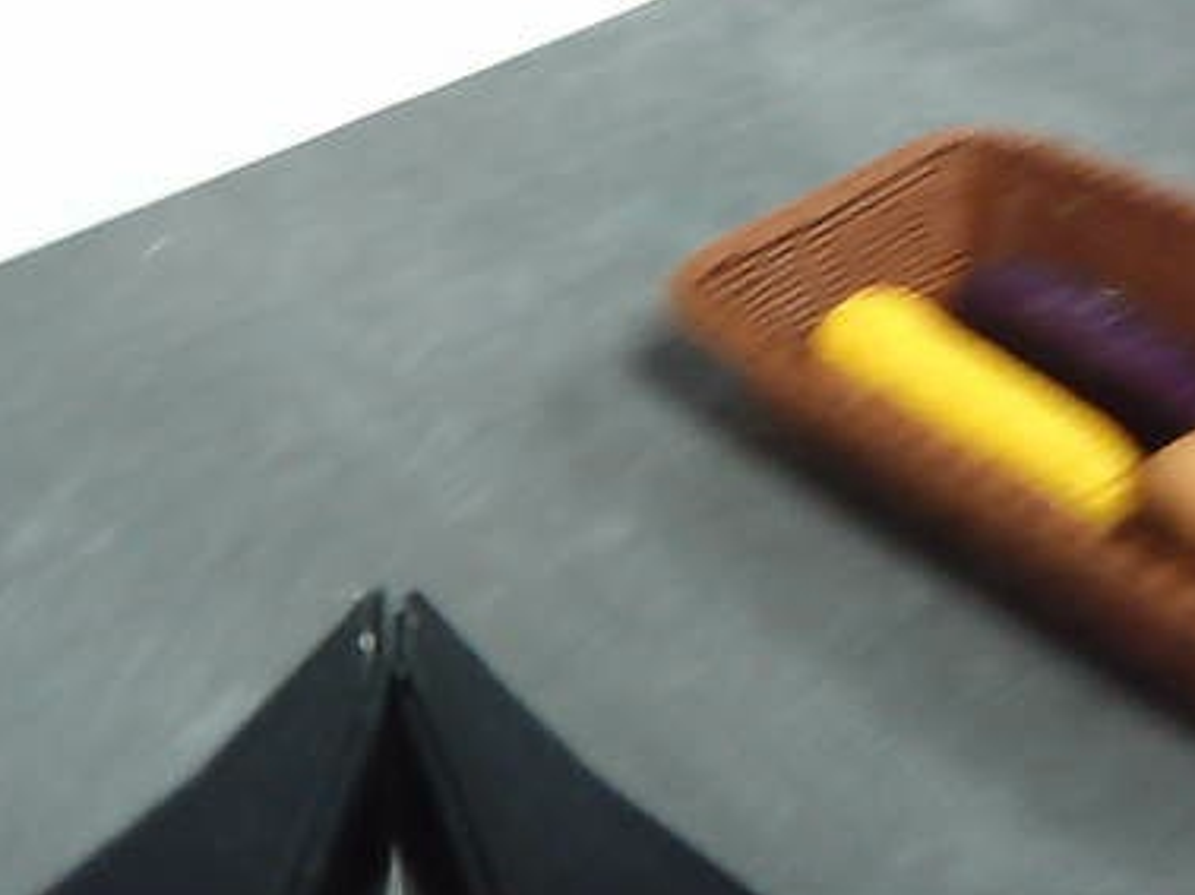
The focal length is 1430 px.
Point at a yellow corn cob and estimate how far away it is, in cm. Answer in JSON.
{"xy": [883, 336], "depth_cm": 54.0}
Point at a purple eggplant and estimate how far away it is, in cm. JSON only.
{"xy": [1073, 327], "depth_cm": 52.5}
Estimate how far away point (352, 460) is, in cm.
58.7
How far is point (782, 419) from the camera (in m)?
0.56
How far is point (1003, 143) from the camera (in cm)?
59.0
